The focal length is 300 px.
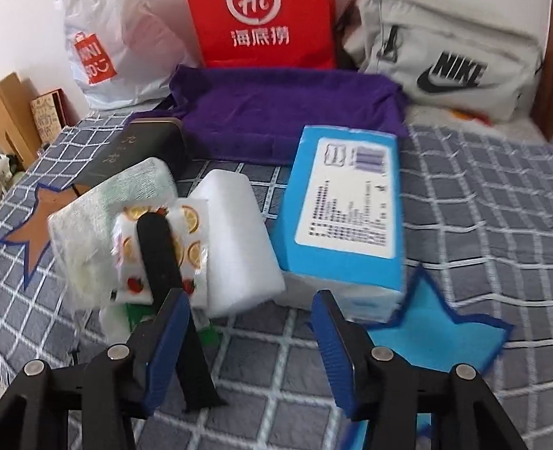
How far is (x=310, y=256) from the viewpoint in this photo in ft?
0.59

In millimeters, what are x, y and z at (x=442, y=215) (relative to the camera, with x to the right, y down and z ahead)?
(163, -9, 258)

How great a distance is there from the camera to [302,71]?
0.42 meters

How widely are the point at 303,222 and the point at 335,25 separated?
0.39 m

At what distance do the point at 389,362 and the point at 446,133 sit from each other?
380 millimetres

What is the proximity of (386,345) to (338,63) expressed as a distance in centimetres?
43.0

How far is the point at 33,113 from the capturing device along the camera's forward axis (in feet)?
2.22

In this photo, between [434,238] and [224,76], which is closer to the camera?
[434,238]

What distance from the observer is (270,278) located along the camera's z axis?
0.520 feet

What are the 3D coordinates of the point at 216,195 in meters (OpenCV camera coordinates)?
(-0.035, -0.018, 0.171)

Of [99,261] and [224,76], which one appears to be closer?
[99,261]

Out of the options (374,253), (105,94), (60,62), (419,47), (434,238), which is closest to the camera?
(374,253)

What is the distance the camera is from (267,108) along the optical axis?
1.320 ft

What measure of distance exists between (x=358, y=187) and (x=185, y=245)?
0.13m

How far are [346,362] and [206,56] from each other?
522 millimetres

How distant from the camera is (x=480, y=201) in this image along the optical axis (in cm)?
26.1

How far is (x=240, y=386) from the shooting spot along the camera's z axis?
7.04 inches

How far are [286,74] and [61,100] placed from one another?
2.427ft

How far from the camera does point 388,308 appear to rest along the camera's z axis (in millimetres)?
183

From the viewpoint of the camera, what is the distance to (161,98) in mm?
475

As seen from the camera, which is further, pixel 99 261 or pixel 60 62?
pixel 60 62

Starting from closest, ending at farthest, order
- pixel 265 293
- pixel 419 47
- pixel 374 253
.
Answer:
pixel 265 293 < pixel 374 253 < pixel 419 47

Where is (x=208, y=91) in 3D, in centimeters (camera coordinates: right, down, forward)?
(-11.3, -23.0, 46.2)
